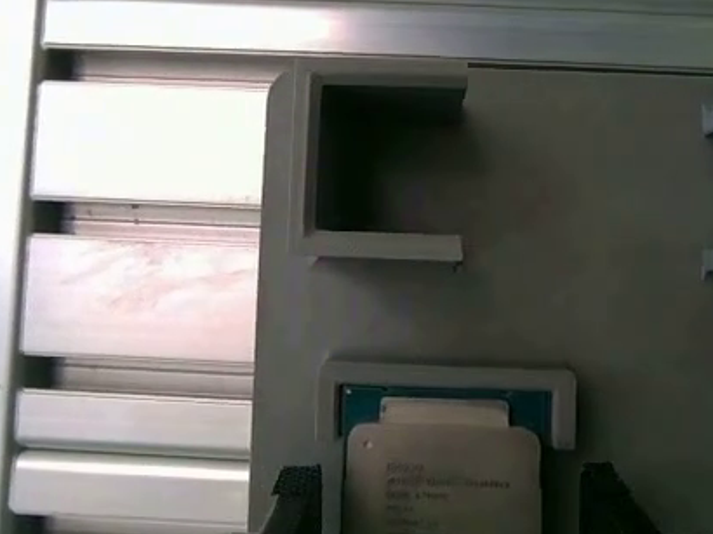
Q1. Range to the cpu at pixel (439, 507) in millimetres? A rough figure will do.
A1. 151

Q2. Point (202, 324) is how far from the camera in millimetres? A rough figure will do.
A2. 178

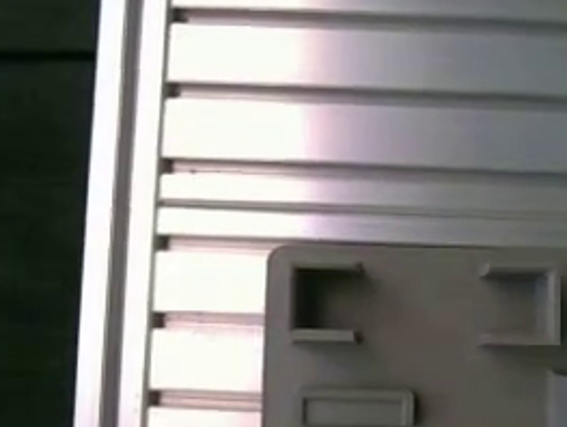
Q3. Range to the slatted table at pixel (453, 42) in millimetres? A rough figure will do.
A3. 443

Q4. Point (324, 264) is how far from the camera in millimetres? A rough figure will do.
A4. 397

